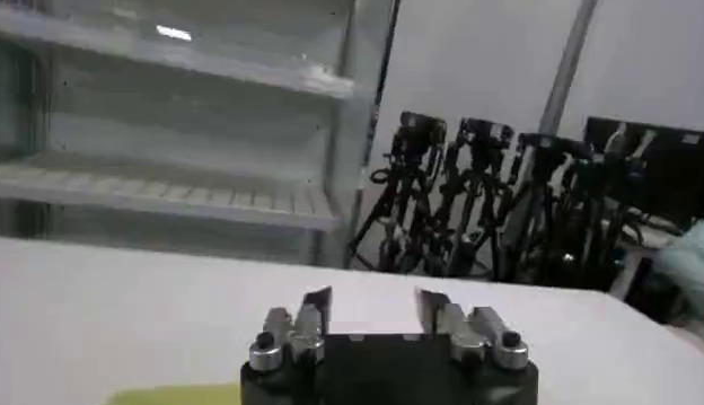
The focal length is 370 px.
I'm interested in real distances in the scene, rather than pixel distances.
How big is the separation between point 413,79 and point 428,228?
665 mm

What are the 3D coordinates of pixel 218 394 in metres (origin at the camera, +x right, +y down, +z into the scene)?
(-0.115, 0.166, 0.318)

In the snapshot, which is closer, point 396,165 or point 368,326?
point 368,326

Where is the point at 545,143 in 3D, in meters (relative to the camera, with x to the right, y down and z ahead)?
(0.699, -0.212, 1.338)

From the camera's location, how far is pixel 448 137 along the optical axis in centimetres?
165.8

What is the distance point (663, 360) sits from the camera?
522mm

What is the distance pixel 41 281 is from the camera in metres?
0.427

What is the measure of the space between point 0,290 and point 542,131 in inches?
76.86

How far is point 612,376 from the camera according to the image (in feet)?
1.499

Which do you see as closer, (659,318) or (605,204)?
(659,318)

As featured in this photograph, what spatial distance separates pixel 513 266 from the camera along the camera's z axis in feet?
4.480

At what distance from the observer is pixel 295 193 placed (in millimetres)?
1219

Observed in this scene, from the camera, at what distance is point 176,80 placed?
3.962 ft

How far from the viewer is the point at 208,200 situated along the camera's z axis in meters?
1.010

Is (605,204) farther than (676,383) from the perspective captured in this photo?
Yes

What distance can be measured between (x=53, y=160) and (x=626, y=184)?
192.1cm

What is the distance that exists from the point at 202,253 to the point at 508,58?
4.945 feet
